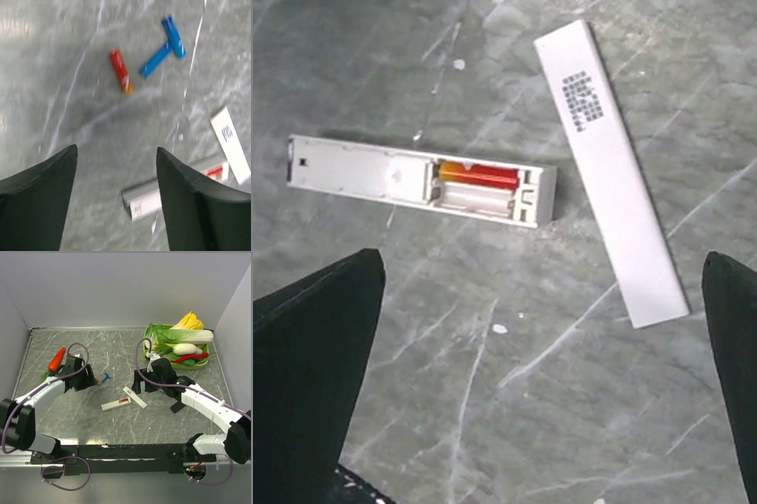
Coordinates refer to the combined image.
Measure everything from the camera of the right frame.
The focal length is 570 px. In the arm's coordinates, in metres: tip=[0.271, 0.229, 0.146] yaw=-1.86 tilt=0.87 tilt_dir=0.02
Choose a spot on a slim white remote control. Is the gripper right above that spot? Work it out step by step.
Slim white remote control: at (364, 167)
Where the gripper would land: (644, 217)
Error right in the image ≈ -0.144 m
Error up in the image ≈ 0.024 m
Image right, in the arm's axes = (cos(yaw), sin(yaw)) = (cos(-1.86), sin(-1.86)) = (-0.285, -0.958)
Image up, in the arm's axes = (-sin(yaw), cos(yaw)) = (0.958, -0.285)
Move = error right * image right + error up * image up = -0.144 * (-0.285, -0.958) + 0.024 * (0.958, -0.285) = (0.064, 0.131) m
Goal = tip + move = (0.271, 0.229) + (0.064, 0.131) = (0.335, 0.360) m
Length of the move = sqrt(0.064^2 + 0.131^2) = 0.146 m
Lined up (within 0.02 m)? 0.146 >= 0.02, so no
